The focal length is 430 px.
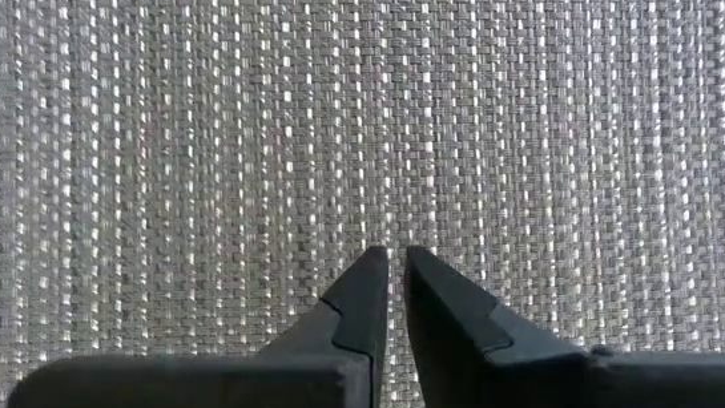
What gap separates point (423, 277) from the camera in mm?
84

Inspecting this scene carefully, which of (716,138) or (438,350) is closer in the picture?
(438,350)

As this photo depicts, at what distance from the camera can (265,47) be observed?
138 millimetres

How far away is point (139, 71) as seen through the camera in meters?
0.136

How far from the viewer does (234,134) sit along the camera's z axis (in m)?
0.135

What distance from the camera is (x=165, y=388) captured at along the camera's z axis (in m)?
0.033

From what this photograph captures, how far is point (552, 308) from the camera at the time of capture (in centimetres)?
13.5

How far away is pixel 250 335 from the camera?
0.131 metres

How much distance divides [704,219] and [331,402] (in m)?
0.157

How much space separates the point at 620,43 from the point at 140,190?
0.164 m

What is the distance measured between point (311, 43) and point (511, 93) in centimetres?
6.7

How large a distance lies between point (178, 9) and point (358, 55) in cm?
6.0

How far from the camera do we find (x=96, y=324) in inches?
5.15

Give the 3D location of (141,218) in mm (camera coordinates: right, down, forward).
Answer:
(-68, 5, 133)

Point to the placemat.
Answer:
(381, 116)

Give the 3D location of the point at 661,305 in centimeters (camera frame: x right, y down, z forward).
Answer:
(9.7, 3.3, 13.7)

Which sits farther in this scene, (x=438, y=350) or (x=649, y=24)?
(x=649, y=24)

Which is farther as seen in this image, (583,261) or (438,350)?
(583,261)
